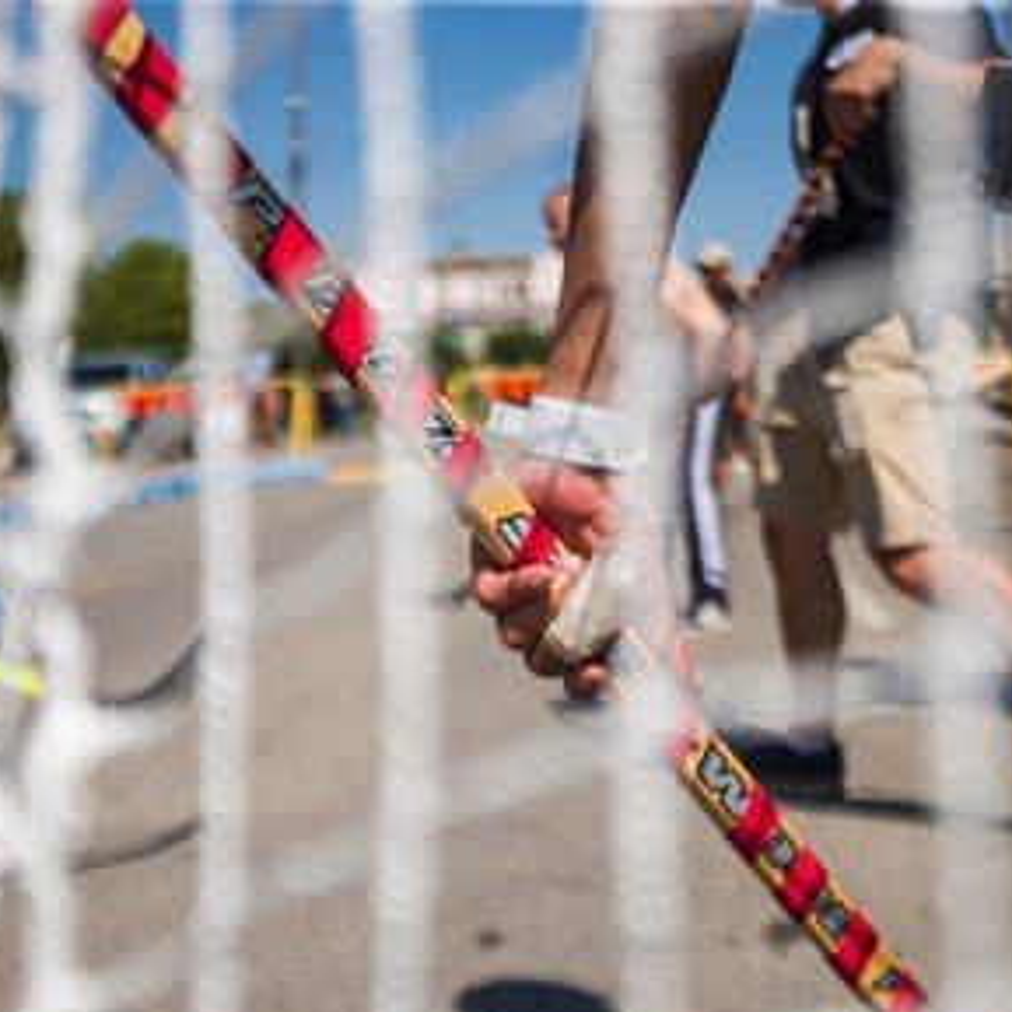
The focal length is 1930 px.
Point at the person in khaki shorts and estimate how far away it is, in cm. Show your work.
Location: (894, 509)
Edges: (835, 796), (877, 323)
Size in pixels = sqrt((877 - 835)^2 + (796 - 323)^2) = 475 px
Real size ≈ 99.9 cm
Depth = focal length * real size / size in pixels = 1930 * 99.9 / 475 = 405.9 cm
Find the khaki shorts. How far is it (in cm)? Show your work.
Location: (859, 439)
Edges: (817, 530), (908, 330)
Size in pixels = sqrt((908 - 817)^2 + (530 - 330)^2) = 220 px
Real size ≈ 46.1 cm
Depth = focal length * real size / size in pixels = 1930 * 46.1 / 220 = 404.4 cm
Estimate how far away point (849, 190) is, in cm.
399.8
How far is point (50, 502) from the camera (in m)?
2.083
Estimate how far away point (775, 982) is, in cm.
361.2
